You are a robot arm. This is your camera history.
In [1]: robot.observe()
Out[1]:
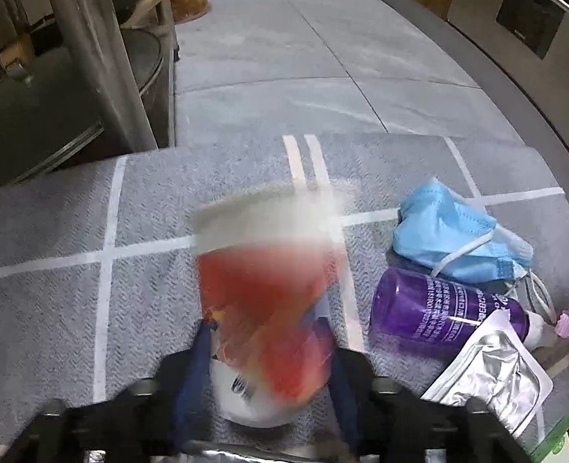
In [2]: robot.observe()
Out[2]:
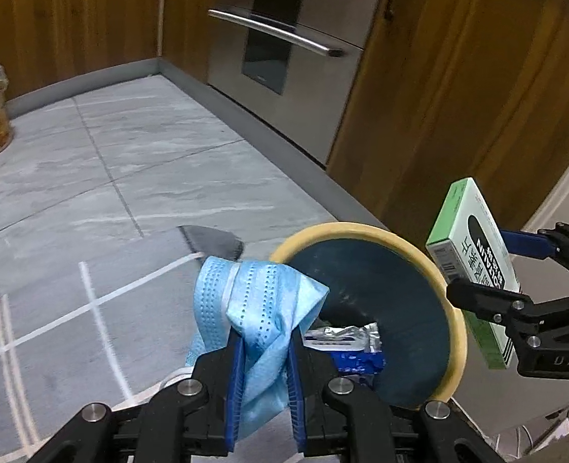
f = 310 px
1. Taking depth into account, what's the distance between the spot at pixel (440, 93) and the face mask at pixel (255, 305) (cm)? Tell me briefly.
Close to 52cm.
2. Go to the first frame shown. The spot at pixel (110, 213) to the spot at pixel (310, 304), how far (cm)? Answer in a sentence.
I get 13cm.
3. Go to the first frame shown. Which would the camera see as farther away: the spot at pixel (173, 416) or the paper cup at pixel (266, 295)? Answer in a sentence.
The paper cup at pixel (266, 295) is farther.
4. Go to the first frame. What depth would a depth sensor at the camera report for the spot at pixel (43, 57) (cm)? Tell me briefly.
Around 29cm.
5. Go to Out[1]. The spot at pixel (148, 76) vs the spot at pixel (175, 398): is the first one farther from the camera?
Yes
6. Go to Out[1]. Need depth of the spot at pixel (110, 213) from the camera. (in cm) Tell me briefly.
Roughly 17cm.
